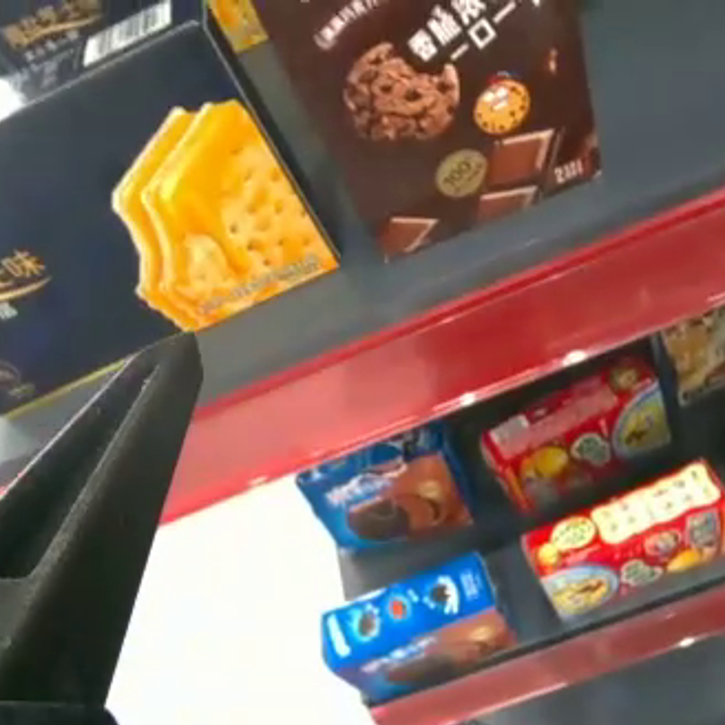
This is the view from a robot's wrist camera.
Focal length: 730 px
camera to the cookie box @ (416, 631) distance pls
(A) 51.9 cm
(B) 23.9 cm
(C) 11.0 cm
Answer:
A
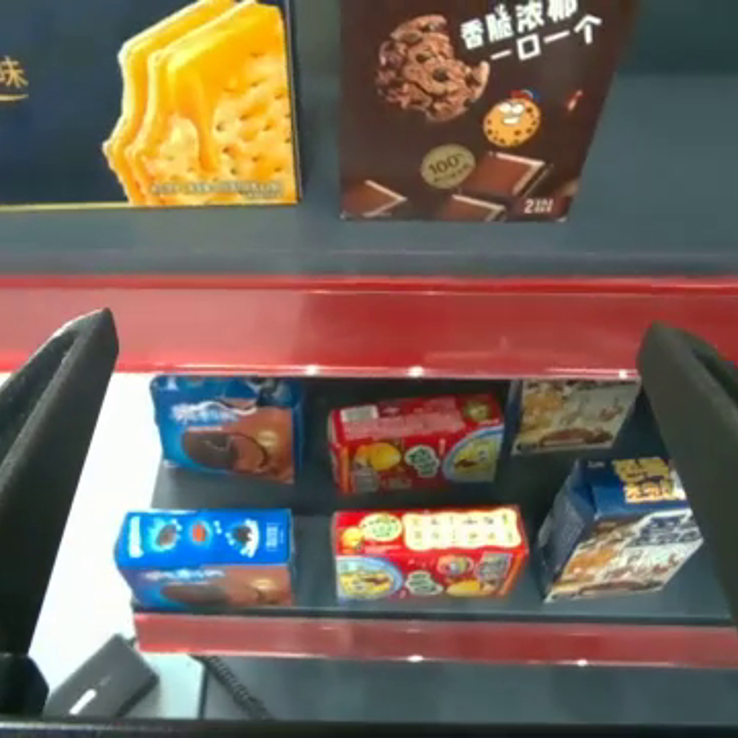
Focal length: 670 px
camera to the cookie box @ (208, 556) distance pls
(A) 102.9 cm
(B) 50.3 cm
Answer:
B
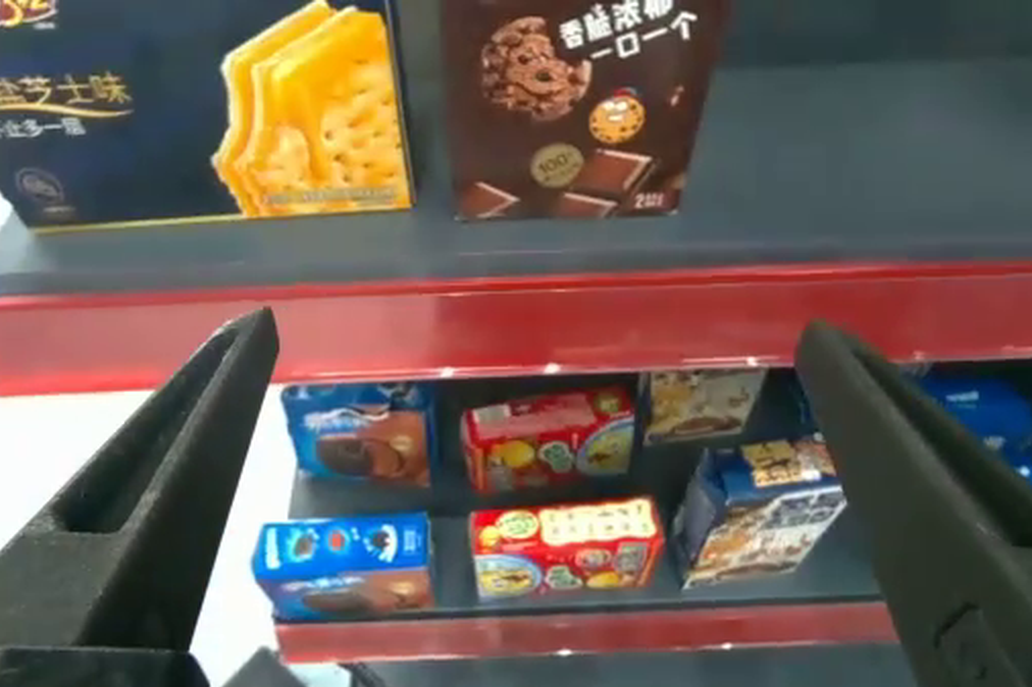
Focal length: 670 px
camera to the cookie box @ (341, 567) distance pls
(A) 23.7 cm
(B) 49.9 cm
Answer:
B
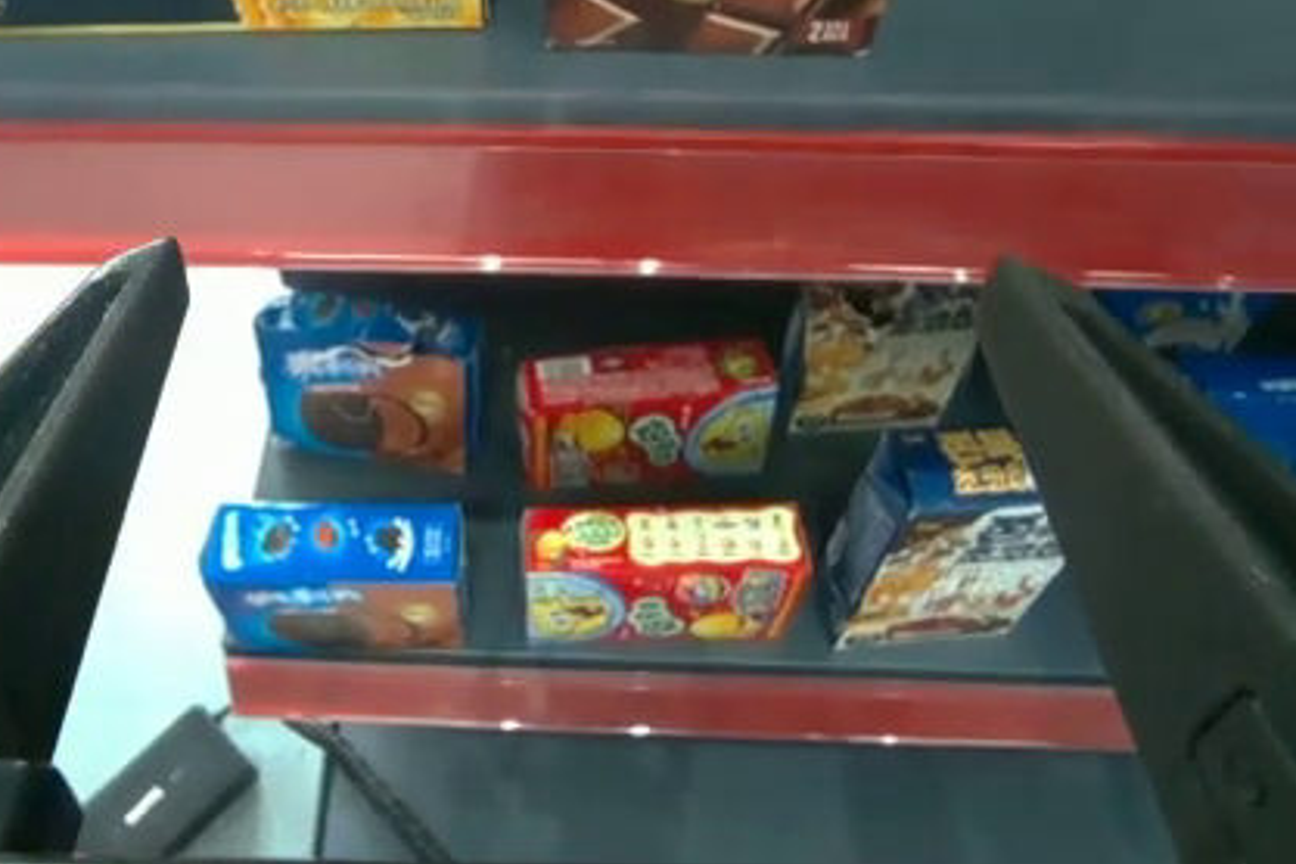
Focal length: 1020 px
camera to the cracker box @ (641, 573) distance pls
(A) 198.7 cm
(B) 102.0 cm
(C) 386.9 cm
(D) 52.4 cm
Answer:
D
